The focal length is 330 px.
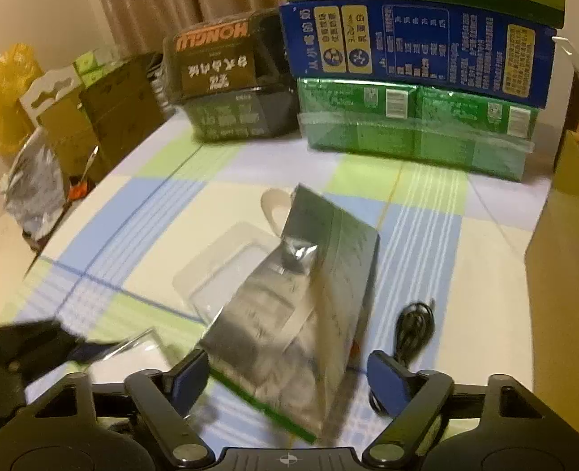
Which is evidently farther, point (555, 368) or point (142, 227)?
point (142, 227)

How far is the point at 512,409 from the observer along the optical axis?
0.066m

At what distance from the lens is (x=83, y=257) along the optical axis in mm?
347

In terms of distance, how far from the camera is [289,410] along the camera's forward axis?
0.157 m

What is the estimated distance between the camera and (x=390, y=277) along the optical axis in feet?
0.846

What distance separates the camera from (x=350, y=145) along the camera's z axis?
376 millimetres

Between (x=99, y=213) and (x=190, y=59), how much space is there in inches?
9.17

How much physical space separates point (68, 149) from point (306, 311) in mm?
1122

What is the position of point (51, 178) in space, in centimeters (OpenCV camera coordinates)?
(-75.5, -20.9, 87.3)

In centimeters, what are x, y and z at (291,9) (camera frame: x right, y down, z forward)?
(0.2, -23.6, 29.1)

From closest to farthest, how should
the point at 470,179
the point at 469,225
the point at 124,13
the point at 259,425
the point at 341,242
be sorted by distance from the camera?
the point at 259,425
the point at 341,242
the point at 469,225
the point at 470,179
the point at 124,13

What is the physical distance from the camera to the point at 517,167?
30.1 centimetres

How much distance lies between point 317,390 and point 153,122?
1.227 meters

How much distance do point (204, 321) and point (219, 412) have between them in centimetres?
7.9

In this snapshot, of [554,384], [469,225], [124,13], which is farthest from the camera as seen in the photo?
[124,13]

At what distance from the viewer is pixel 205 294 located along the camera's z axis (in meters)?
0.277

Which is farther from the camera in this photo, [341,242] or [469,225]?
[469,225]

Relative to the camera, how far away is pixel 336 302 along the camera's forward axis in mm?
201

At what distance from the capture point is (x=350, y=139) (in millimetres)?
370

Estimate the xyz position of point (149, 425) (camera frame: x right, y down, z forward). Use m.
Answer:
(-0.031, 0.041, 0.061)

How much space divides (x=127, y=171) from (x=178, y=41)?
0.211 metres

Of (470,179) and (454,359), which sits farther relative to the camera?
(470,179)

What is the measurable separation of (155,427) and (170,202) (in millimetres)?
349
